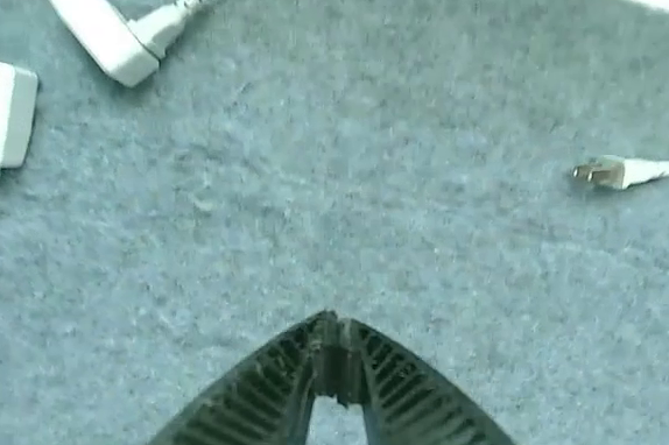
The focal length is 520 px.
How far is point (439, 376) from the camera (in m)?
0.104
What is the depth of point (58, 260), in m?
0.269
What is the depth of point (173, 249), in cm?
27.0
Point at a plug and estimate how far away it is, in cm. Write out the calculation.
Location: (13, 84)
Edges: (13, 65), (13, 167)
Size in pixels = 167 - 65 = 102 px
Real size ≈ 4.9 cm
Depth = focal length * real size / size in pixels = 520 * 4.9 / 102 = 25.0 cm
